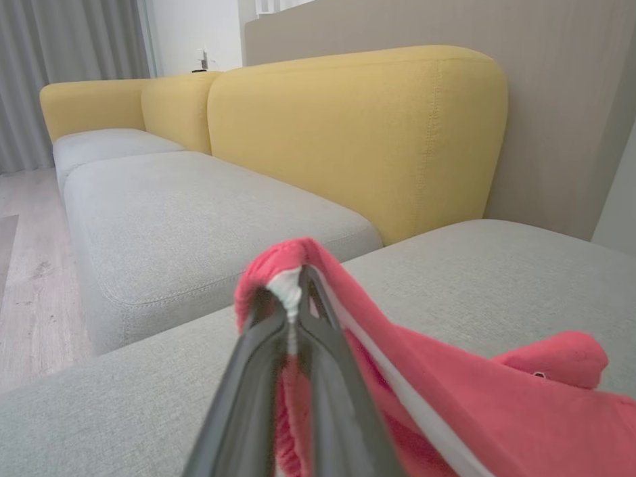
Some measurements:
how far behind the surface at (84, 419), depth-wise, is the surface at (120, 261)? approx. 29.4 centimeters
Can you tell me whether the surface at (27, 335) or the surface at (523, 265) is closer to the camera? the surface at (523, 265)
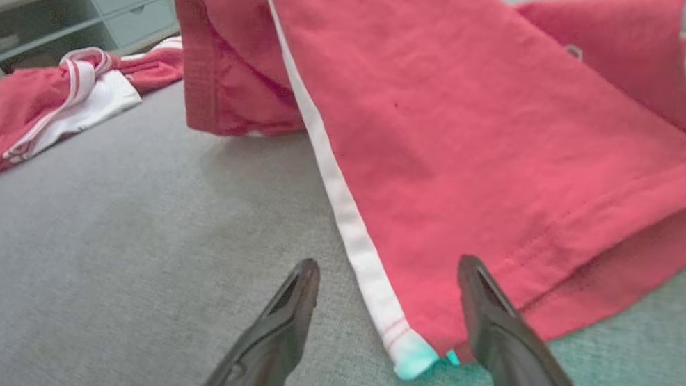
how far behind the surface at (488, 259), depth-wise, is the surface at (473, 1)? approx. 4.2 centimeters
Can you tell me whether the surface at (307, 240) or the surface at (224, 122) is closer to the camera? the surface at (307, 240)
